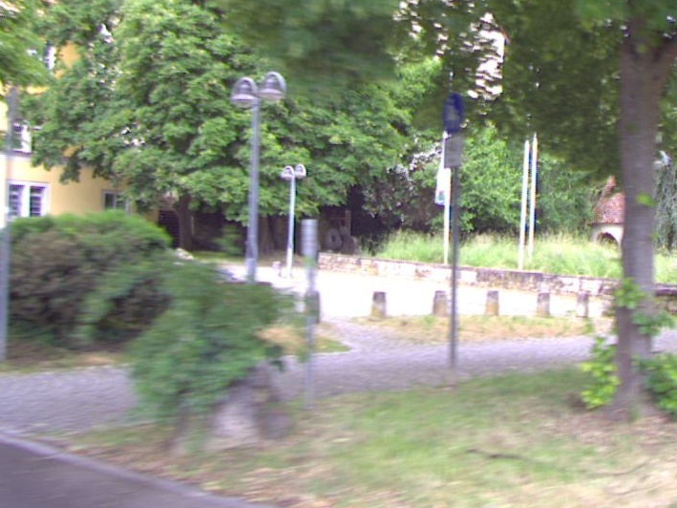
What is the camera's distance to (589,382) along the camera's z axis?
8.13 m

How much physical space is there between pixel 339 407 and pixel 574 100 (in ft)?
16.8

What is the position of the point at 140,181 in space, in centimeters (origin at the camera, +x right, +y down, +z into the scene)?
(-792, -282, 3935)

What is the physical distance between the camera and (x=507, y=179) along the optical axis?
45.9 meters

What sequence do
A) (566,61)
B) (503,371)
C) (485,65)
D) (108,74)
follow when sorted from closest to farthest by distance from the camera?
(503,371), (485,65), (566,61), (108,74)

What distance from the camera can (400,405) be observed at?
7678mm

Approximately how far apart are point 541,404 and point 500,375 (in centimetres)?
177

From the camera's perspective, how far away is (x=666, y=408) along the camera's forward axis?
720 cm

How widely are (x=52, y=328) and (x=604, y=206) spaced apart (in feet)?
148

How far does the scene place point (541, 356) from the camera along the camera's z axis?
1228cm

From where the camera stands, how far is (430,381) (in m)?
9.62

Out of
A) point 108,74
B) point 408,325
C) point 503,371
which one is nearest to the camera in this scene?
point 503,371

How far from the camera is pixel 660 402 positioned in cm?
722

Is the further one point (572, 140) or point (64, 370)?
point (572, 140)

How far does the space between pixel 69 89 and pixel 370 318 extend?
2873cm

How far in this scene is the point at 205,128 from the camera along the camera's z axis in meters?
35.9

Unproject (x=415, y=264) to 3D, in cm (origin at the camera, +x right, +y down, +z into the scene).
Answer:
(286, 39, 3422)

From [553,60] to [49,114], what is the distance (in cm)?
3346

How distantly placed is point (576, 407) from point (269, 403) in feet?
8.25

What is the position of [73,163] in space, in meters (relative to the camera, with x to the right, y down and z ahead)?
(-12.11, -3.99, 45.07)

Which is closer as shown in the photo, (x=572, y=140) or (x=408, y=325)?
(x=572, y=140)

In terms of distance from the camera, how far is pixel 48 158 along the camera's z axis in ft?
137

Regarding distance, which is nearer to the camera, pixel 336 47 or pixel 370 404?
pixel 336 47
